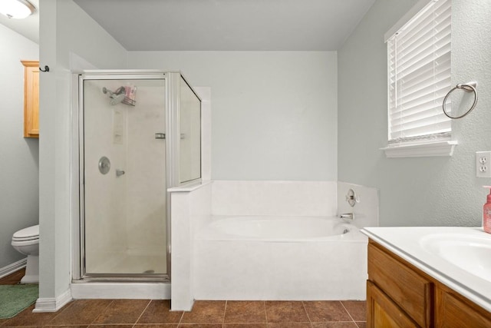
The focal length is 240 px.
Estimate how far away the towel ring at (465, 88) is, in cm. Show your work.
Edge pixels: (459, 83), (459, 118)
Real size ≈ 15.0 cm
Size in the image = 118 − 83 = 35 px
Depth = focal length × real size / size in the image = 240 × 15.0 / 35 = 102.9 cm
